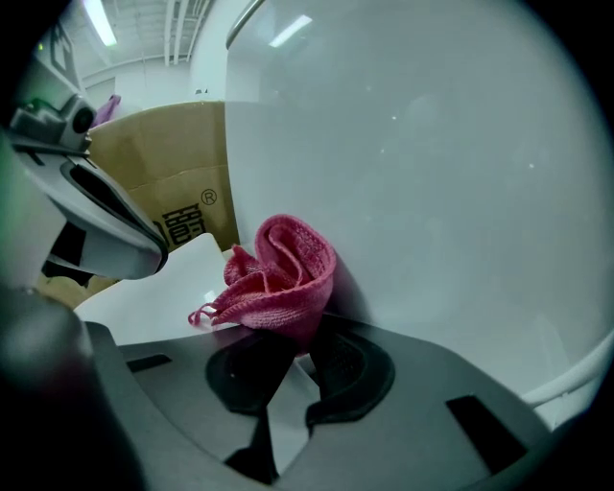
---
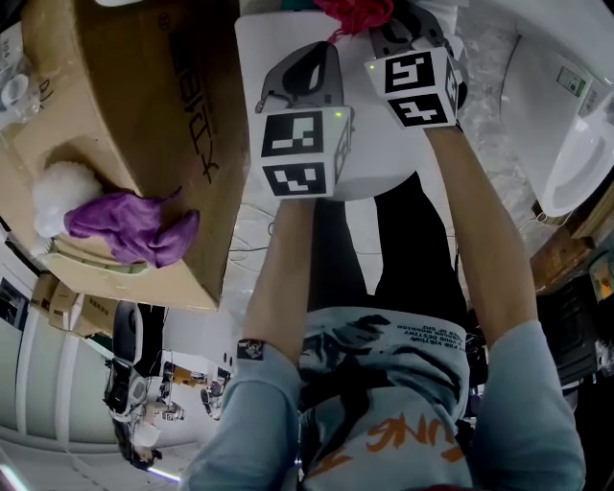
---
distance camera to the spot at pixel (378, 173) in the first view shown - 4.5 centimetres
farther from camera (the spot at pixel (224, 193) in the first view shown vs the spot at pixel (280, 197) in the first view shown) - the spot at pixel (224, 193) in the first view shown
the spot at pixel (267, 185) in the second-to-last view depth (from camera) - 10.5 centimetres
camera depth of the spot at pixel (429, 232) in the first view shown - 3.9 centimetres
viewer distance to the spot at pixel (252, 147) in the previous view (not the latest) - 10.5 centimetres
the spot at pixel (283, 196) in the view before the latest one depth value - 9.4 centimetres
